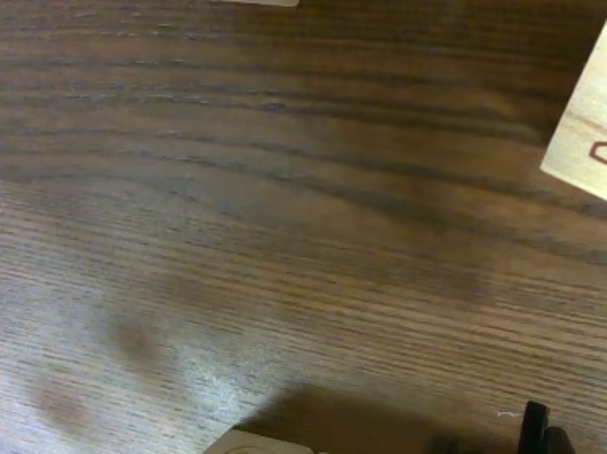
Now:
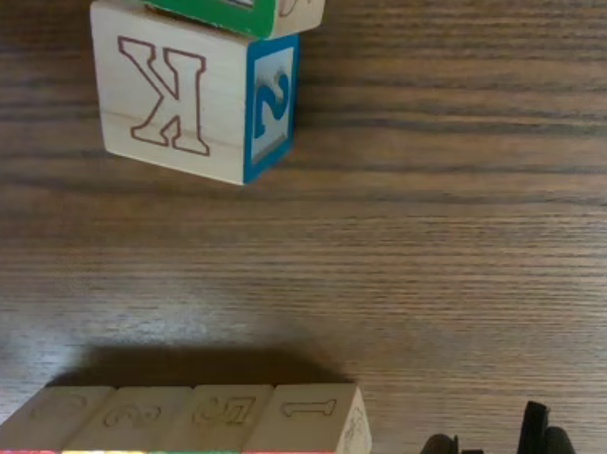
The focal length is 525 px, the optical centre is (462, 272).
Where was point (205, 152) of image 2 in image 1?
out of view
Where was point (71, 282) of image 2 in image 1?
[321, 316]
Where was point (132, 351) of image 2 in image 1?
[356, 413]
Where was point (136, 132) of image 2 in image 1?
[598, 150]
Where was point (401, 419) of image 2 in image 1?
out of view
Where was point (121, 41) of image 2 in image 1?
out of view
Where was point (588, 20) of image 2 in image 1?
out of view
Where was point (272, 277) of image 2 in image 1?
[582, 365]
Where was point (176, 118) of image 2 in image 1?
out of view
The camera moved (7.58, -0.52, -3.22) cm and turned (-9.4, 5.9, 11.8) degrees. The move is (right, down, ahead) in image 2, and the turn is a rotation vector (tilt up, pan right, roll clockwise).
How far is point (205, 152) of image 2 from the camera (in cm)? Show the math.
Match in image 1: out of view, so can't triangulate
Estimated depth ≈ 11.0 cm
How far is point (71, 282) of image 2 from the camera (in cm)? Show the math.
Match in image 1: (321, 316)
Lens distortion: small
With the camera's turn undone = (321, 316) rotated by (9.4, -5.9, -11.8) degrees = (266, 265)
Parallax in x = 266 − 71 = 195 px
Pixels from centre = 266 − 462 = -196 px
Depth = (focal length × move right − pixels from centre × move ahead) ÷ parallax = (525 × 7.58 − (-196) × (-3.22)) ÷ 195 = (3979.5 − 631.12) ÷ 195 = 3348.38 ÷ 195 = 17.2 cm
